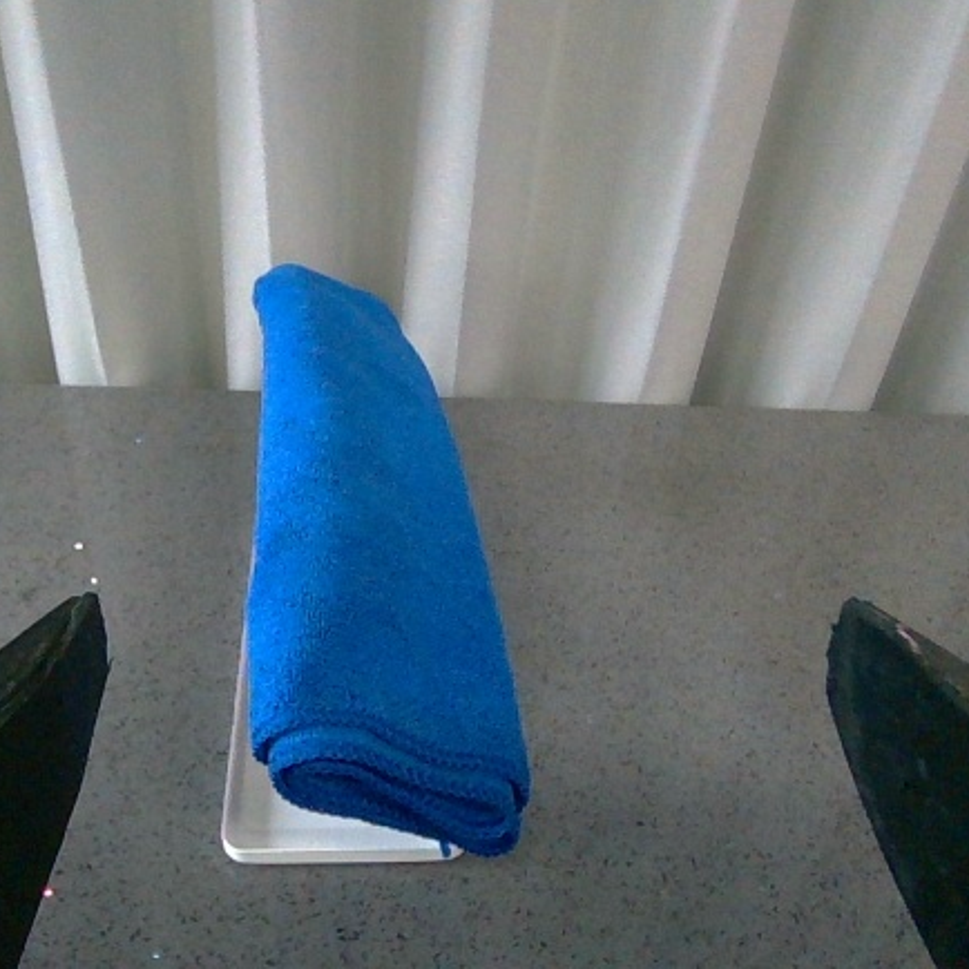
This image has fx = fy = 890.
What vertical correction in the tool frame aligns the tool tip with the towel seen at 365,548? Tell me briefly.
Go 13.2 cm down.
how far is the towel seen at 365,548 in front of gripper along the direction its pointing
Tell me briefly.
19.5 cm or so.
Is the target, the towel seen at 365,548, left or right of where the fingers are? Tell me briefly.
The towel seen at 365,548? left.
